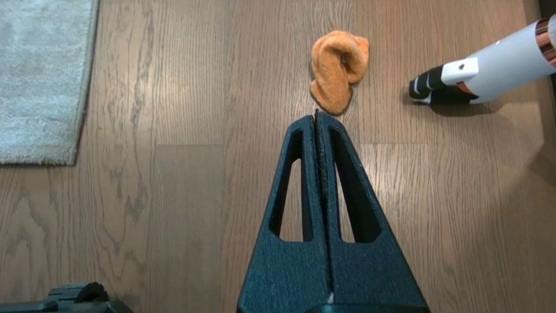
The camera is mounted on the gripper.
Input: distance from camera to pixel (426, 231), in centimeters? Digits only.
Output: 64.6
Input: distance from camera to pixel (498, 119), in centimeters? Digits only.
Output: 67.5
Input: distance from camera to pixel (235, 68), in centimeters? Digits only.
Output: 70.5
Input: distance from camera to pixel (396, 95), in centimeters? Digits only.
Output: 68.9
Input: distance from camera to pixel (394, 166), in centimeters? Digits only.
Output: 66.5
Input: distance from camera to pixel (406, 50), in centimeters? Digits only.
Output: 70.5
